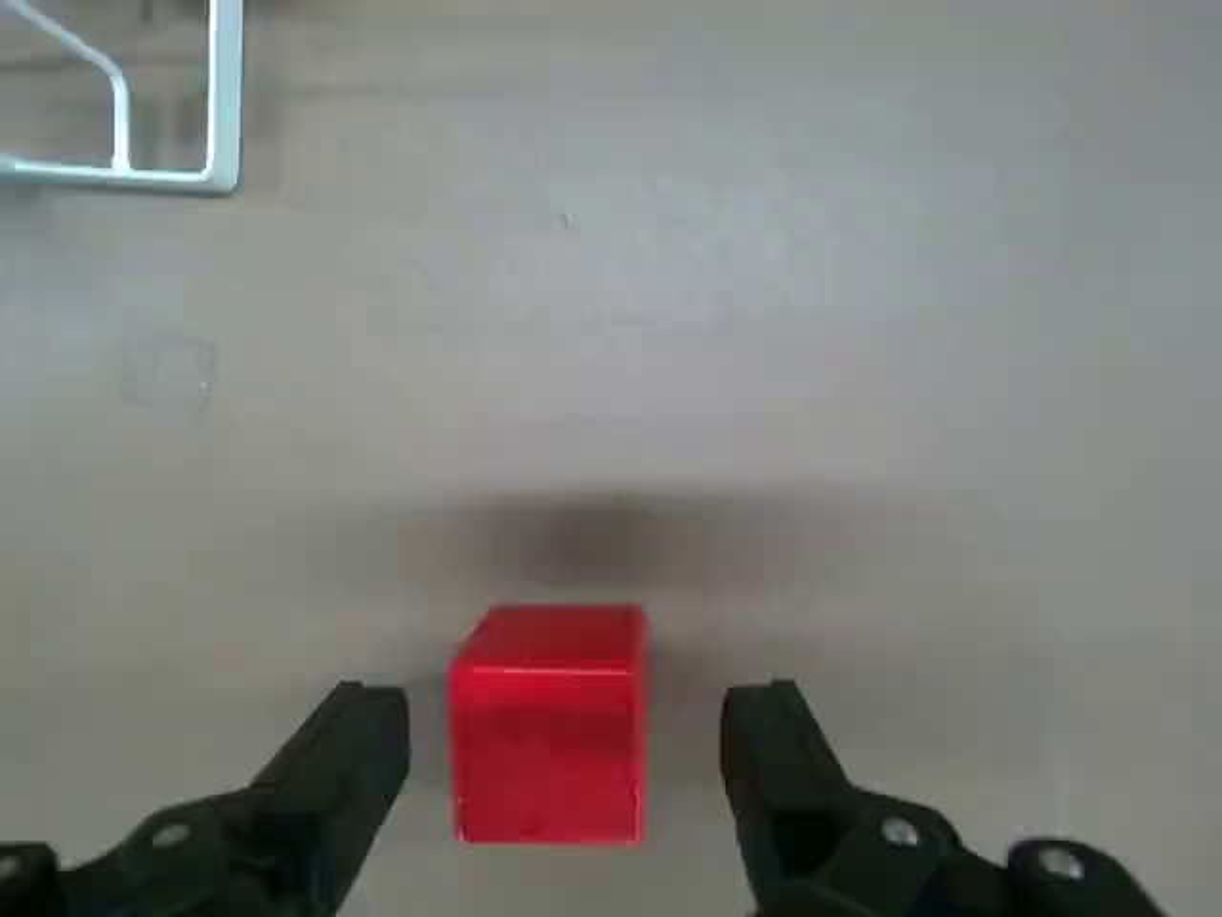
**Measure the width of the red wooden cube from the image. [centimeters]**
About 4.8 centimetres across.

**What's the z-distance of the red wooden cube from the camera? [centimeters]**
18.0 centimetres from the camera.

